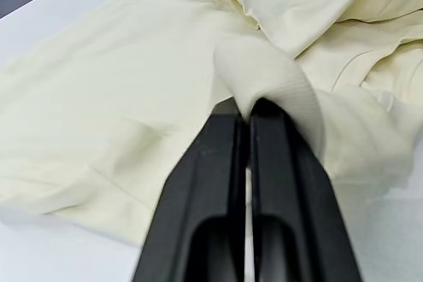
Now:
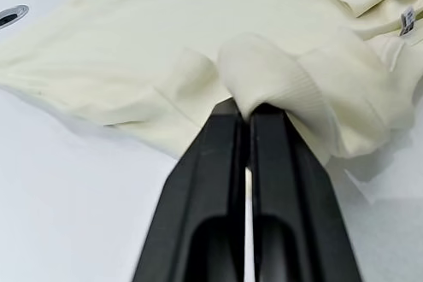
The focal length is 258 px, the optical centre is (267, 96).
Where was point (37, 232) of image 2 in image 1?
out of view
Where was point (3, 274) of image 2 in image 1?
out of view
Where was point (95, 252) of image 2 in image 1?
out of view
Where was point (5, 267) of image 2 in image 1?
out of view
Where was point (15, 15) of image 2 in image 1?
out of view
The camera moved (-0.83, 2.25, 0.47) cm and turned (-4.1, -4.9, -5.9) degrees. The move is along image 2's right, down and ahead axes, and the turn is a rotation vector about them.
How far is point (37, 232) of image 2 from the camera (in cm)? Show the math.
Match in image 1: out of view, so can't triangulate
Depth by eye ≈ 14.6 cm
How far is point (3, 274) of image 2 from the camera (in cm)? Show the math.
Match in image 1: out of view, so can't triangulate
Depth by eye ≈ 13.2 cm
